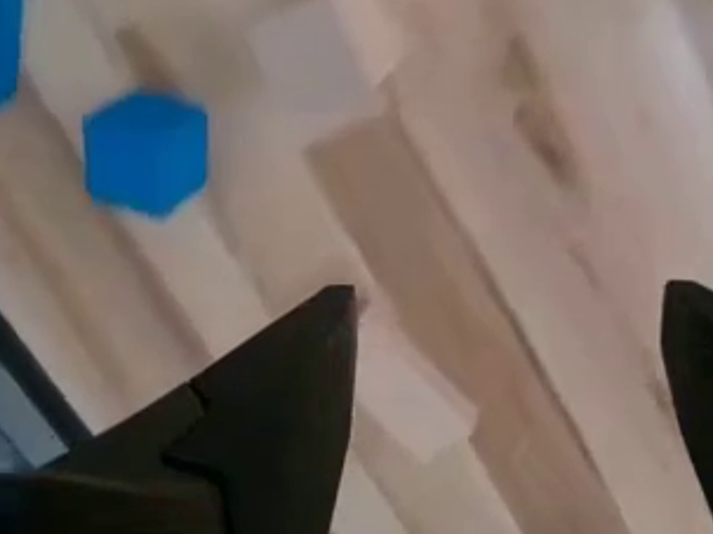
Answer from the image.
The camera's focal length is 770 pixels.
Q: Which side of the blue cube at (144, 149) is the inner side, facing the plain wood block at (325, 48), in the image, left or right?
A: right
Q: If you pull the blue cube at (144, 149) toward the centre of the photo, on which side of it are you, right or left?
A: right
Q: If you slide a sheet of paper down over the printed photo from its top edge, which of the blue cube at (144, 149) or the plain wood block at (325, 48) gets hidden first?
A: the plain wood block
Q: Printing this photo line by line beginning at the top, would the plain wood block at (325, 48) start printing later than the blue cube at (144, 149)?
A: no
